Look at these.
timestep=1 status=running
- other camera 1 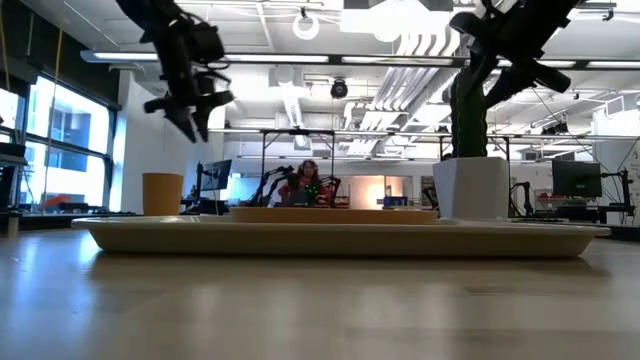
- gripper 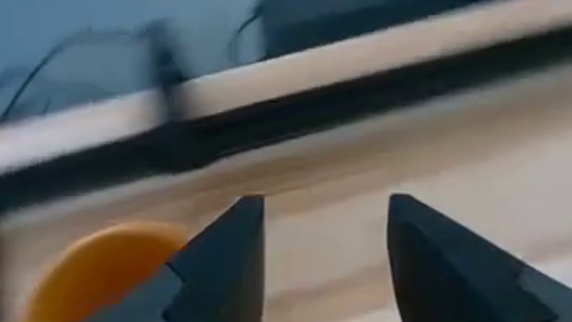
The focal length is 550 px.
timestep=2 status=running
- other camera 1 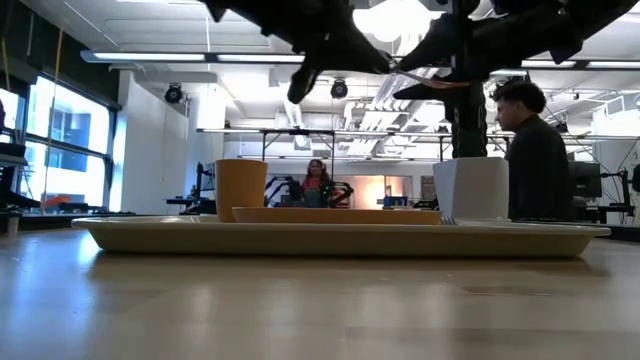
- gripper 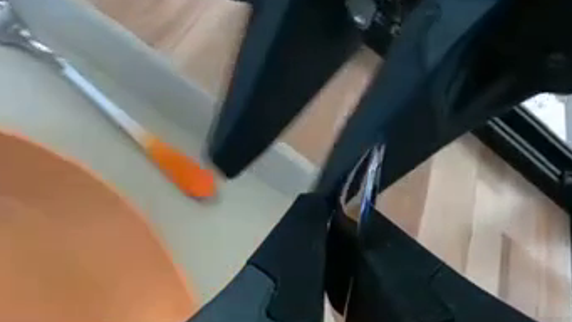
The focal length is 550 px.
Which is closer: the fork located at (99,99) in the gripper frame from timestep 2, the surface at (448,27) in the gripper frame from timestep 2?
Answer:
Weighing the fork located at (99,99) in the gripper frame from timestep 2 against the surface at (448,27) in the gripper frame from timestep 2 for camera distance, the nearer is the surface at (448,27) in the gripper frame from timestep 2.
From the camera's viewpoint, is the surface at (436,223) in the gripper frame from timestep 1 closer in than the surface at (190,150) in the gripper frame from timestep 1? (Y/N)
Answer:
Y
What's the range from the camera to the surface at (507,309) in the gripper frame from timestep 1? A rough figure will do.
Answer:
In camera coordinates, the surface at (507,309) in the gripper frame from timestep 1 has a depth of 6 cm.
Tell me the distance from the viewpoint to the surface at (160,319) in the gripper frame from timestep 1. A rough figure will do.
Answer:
The range from the camera to the surface at (160,319) in the gripper frame from timestep 1 is 6 cm.
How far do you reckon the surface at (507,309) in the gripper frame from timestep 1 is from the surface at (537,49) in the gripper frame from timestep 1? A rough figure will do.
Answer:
The Euclidean distance from the surface at (507,309) in the gripper frame from timestep 1 to the surface at (537,49) in the gripper frame from timestep 1 measures 26 cm.
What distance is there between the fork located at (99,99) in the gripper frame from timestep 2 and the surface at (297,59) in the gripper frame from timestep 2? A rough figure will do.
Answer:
The Euclidean distance from the fork located at (99,99) in the gripper frame from timestep 2 to the surface at (297,59) in the gripper frame from timestep 2 measures 20 cm.
